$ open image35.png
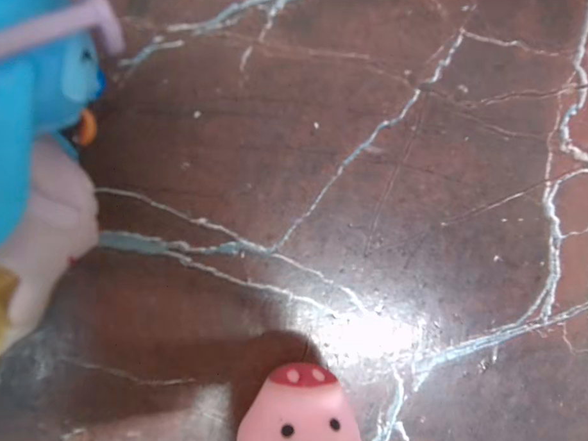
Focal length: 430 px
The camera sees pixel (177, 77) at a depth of 3.7 inches.
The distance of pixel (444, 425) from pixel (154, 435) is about 3.5 inches.
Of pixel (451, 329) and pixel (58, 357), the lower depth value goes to pixel (58, 357).
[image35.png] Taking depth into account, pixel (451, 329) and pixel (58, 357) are 4.2 inches apart.
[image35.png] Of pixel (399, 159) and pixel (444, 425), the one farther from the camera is pixel (444, 425).
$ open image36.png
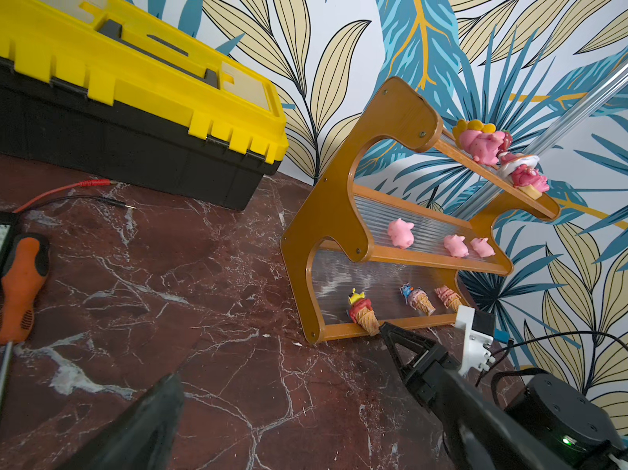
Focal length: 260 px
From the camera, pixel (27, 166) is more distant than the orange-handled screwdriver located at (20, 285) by 3.6 inches.
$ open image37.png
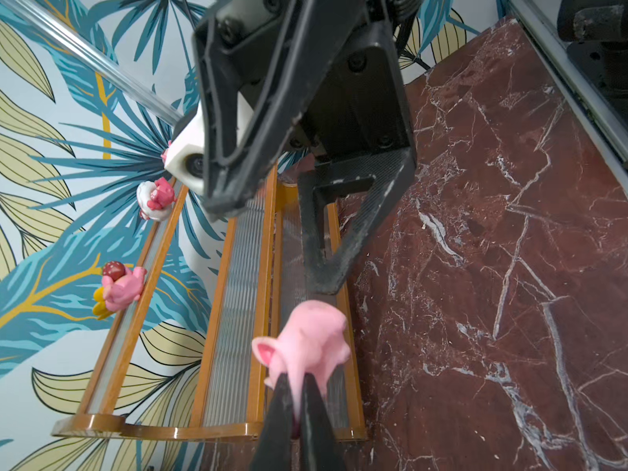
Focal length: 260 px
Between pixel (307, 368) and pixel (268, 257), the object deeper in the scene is pixel (268, 257).
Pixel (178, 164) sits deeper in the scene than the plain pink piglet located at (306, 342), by 2.6 inches.
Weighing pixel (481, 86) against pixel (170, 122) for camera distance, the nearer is pixel (481, 86).
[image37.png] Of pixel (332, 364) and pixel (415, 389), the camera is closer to pixel (332, 364).
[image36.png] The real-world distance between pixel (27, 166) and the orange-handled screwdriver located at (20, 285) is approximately 7.2 inches.
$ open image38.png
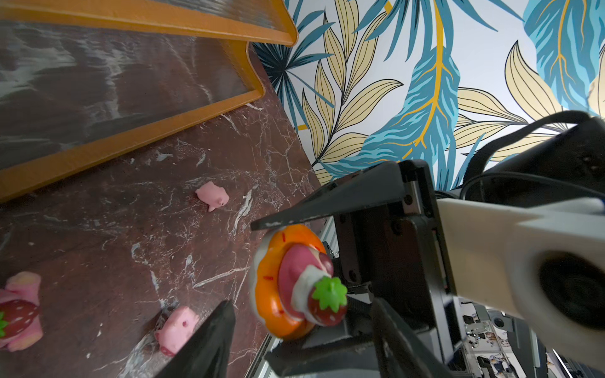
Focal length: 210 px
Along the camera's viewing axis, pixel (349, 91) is 25.4 inches out.
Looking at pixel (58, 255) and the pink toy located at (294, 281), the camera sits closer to the pink toy located at (294, 281).
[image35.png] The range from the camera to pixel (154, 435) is 4.3 inches.
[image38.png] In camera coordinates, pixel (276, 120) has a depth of 24.8 inches.
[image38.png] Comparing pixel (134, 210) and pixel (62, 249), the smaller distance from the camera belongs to pixel (62, 249).
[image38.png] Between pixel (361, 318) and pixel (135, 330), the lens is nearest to pixel (361, 318).
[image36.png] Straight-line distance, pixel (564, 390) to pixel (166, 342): 16.4 inches.
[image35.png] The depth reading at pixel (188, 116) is 3.8 inches.
